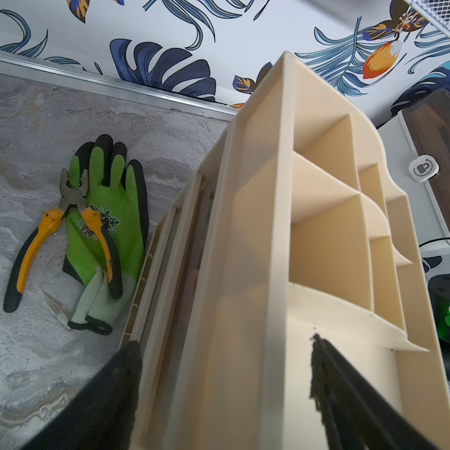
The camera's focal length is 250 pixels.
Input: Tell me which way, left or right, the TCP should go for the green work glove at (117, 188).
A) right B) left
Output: B
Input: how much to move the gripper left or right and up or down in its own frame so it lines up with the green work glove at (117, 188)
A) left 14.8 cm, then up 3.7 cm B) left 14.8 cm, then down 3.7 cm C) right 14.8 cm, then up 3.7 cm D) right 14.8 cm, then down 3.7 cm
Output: B
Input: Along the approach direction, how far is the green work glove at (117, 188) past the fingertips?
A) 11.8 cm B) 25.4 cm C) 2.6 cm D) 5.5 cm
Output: B
